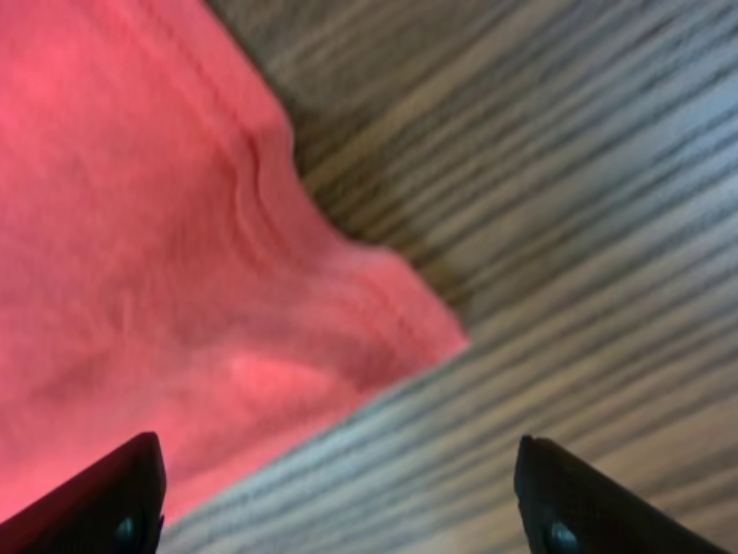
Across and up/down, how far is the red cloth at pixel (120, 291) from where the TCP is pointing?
2.1 inches left and 0.8 inches up, roughly.
